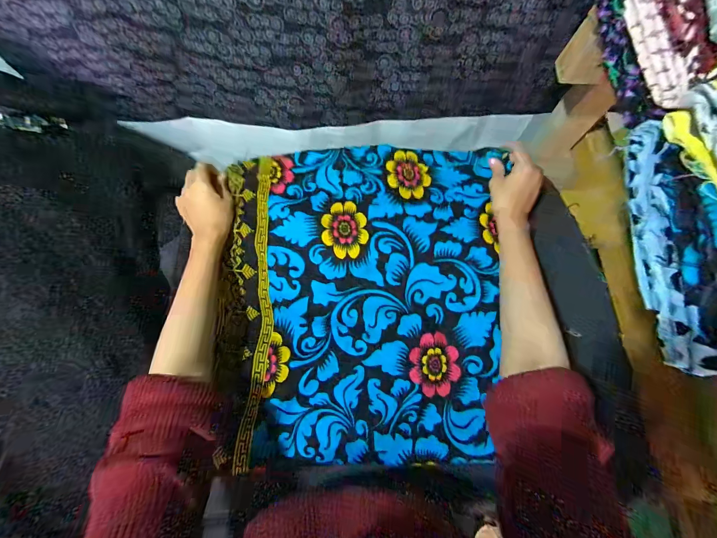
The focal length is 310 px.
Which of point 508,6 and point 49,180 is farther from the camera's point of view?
point 49,180

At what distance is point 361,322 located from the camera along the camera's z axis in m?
0.437

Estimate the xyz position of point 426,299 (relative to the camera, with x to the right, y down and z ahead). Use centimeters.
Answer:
(9.9, 4.5, 45.0)

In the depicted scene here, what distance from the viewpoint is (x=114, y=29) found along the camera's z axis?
431mm

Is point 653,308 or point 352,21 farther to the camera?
point 352,21

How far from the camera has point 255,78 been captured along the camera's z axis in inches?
19.26

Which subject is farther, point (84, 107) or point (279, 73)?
point (84, 107)

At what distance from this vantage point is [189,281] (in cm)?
40.6

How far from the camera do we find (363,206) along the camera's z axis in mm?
462

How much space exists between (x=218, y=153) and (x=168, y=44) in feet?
0.870

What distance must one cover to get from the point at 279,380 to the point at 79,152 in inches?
20.60

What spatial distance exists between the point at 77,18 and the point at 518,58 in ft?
2.057

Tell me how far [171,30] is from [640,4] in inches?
21.46

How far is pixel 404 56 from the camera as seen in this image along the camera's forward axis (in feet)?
1.526

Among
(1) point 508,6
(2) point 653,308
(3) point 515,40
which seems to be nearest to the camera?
(2) point 653,308

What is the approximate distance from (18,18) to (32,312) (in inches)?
15.15

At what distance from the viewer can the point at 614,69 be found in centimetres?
30.6

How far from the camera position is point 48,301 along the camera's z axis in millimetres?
444

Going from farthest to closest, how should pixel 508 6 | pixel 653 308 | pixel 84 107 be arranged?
pixel 84 107, pixel 508 6, pixel 653 308

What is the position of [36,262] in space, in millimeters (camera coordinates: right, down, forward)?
(-455, -10, 436)

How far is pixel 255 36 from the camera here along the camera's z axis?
42.6 cm

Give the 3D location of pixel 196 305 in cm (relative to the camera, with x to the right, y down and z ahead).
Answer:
(-20.8, 4.7, 39.4)

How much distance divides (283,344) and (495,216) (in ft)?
1.213
